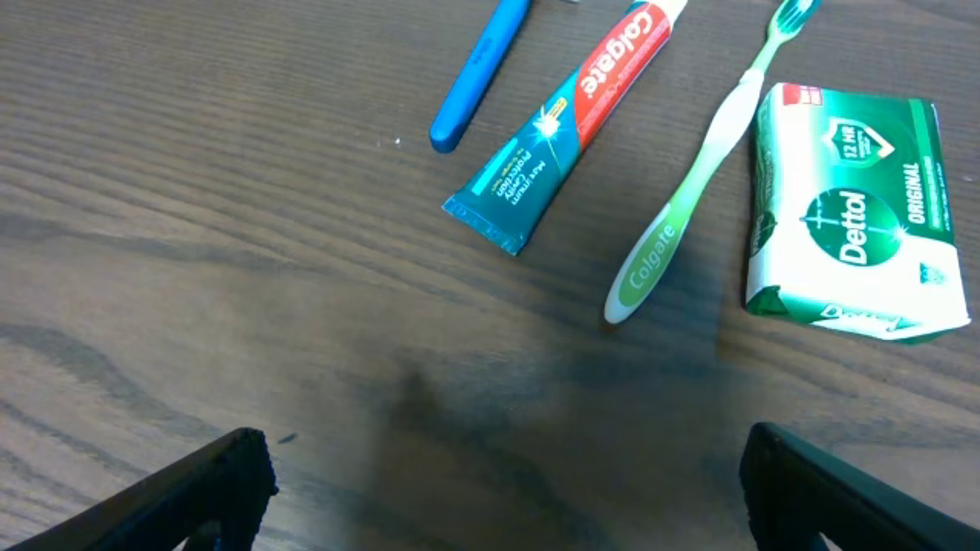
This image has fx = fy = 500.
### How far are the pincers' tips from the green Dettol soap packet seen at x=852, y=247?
13.2 centimeters.

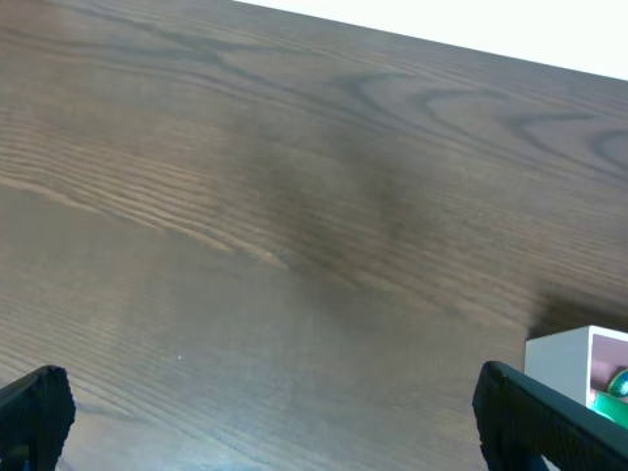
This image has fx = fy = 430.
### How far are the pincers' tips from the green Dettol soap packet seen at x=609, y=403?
41.0 centimeters.

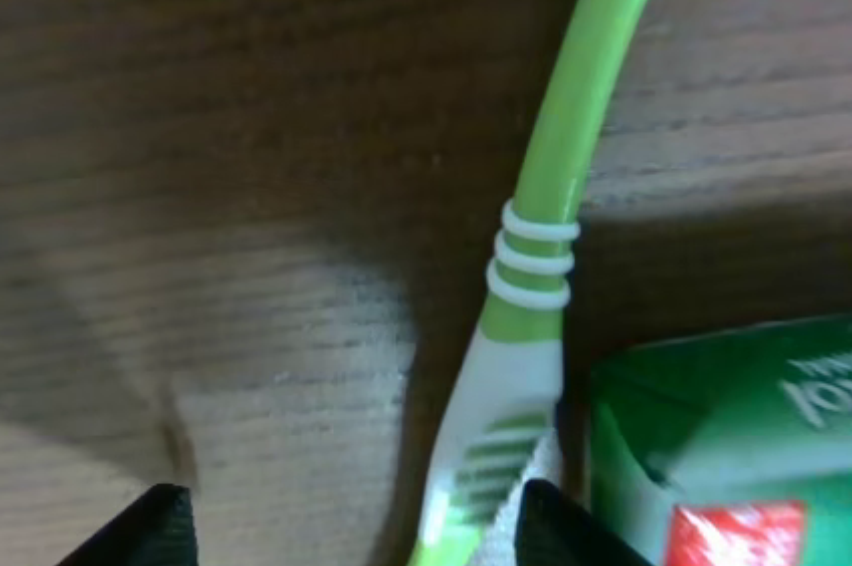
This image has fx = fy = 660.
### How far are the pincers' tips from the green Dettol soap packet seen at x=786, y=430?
5.8 centimeters.

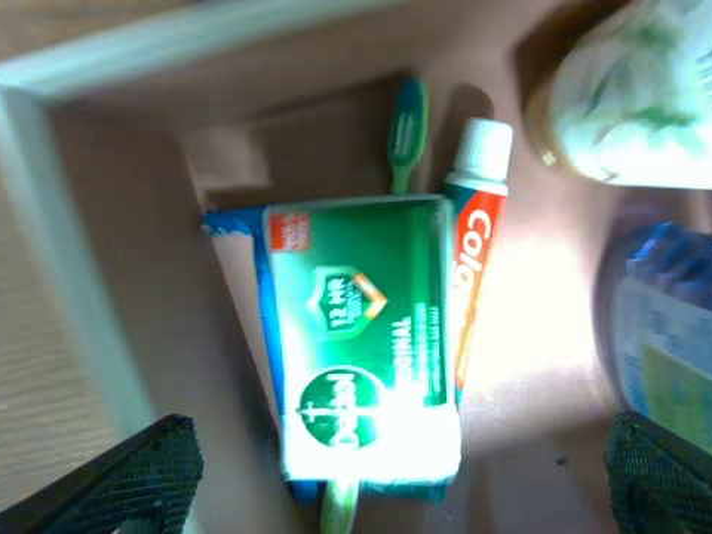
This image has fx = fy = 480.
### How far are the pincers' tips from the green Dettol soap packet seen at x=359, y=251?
5.4 centimeters.

